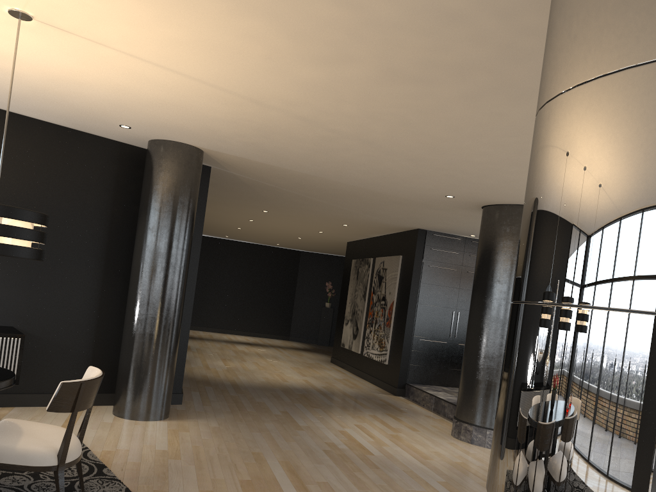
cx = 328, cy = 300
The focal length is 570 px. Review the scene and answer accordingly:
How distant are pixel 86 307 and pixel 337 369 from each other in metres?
6.60

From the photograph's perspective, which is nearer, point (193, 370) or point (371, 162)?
point (371, 162)

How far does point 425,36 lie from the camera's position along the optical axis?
2.73 m

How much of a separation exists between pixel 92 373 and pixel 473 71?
2.83m

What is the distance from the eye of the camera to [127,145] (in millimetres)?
5845

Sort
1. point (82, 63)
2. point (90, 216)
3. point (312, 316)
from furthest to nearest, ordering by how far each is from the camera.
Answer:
point (312, 316) > point (90, 216) > point (82, 63)

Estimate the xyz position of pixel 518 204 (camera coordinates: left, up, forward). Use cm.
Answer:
(-211, 107, 627)

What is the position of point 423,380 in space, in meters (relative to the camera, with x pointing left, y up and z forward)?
(-1.57, -1.31, 9.25)

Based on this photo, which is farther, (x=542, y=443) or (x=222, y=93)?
(x=222, y=93)

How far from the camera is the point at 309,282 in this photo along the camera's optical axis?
17.0 meters

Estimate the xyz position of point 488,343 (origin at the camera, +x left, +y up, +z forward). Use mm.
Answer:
(-1808, -490, 6371)

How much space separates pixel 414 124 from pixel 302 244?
1087 centimetres

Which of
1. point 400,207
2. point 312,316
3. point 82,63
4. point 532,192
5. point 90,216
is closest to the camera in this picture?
point 532,192

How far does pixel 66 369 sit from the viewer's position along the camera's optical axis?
567 centimetres

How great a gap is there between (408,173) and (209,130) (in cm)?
194

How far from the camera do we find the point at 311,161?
18.3ft

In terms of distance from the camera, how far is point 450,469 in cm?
522

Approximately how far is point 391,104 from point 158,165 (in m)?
2.72

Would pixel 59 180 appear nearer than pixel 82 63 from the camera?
No

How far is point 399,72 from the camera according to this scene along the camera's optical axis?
3.18 m

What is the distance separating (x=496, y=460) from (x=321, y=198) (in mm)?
6184

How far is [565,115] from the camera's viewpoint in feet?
5.10

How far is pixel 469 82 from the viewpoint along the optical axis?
320 cm
